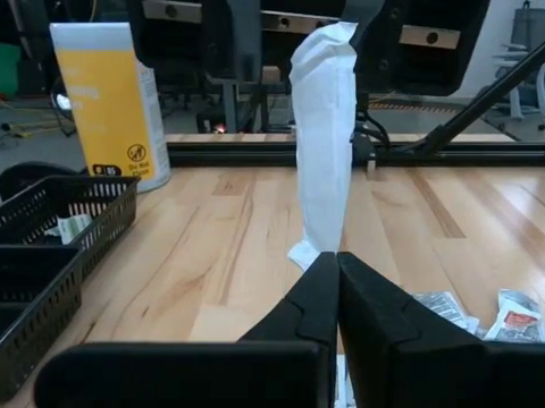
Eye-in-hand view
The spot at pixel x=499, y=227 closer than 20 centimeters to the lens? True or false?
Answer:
False
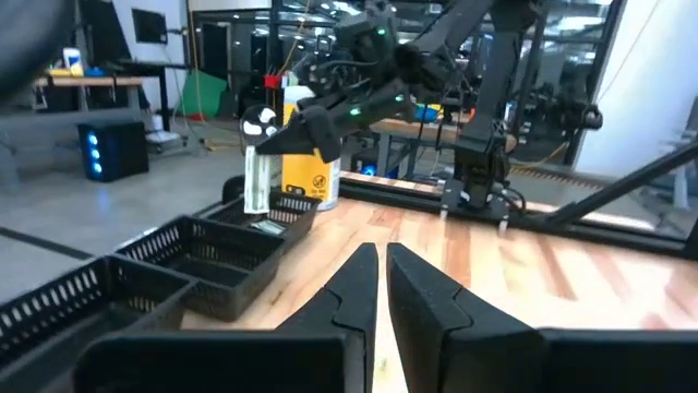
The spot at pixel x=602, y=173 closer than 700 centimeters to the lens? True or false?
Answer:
True
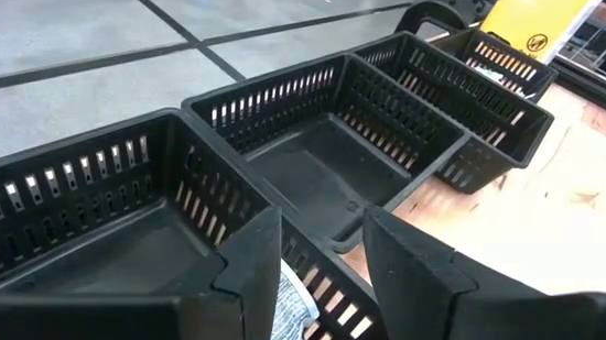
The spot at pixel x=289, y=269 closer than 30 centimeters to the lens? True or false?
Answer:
True
